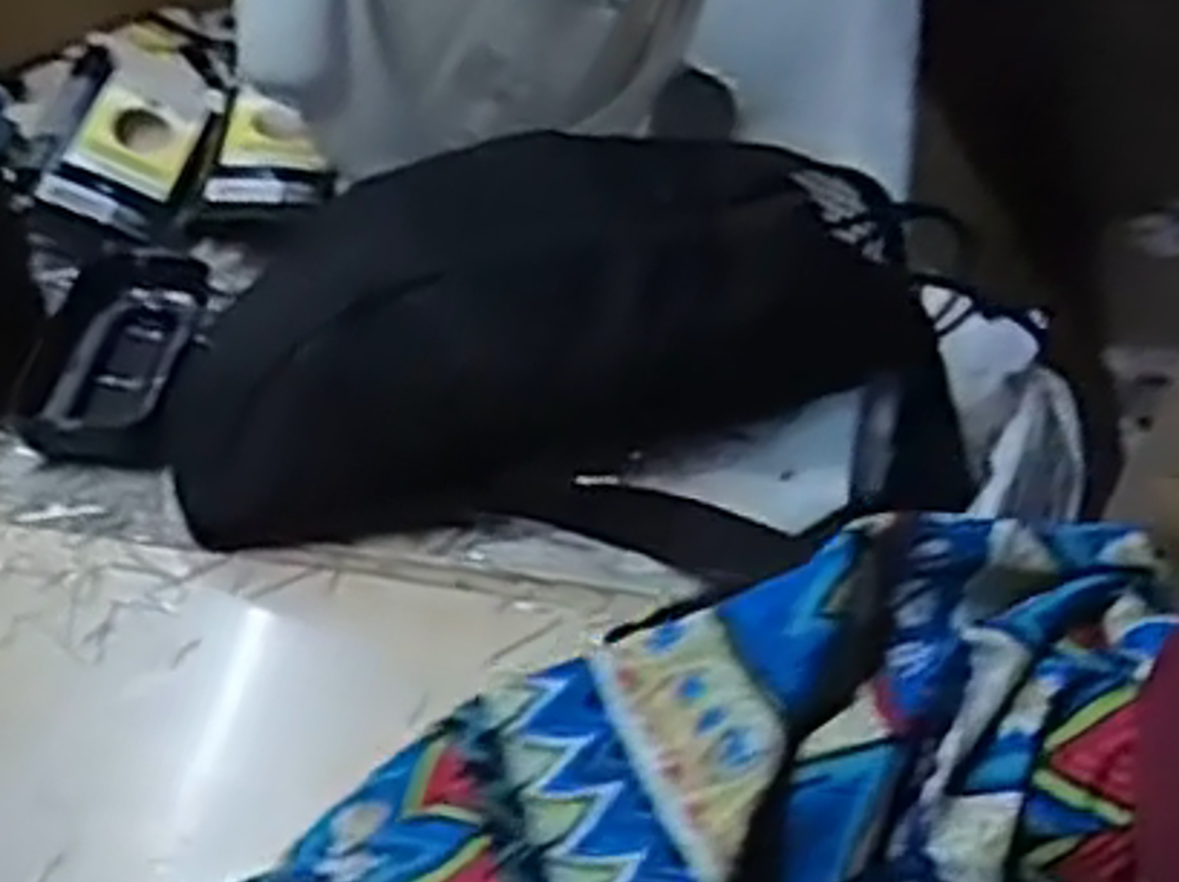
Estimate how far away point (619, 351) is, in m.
0.526
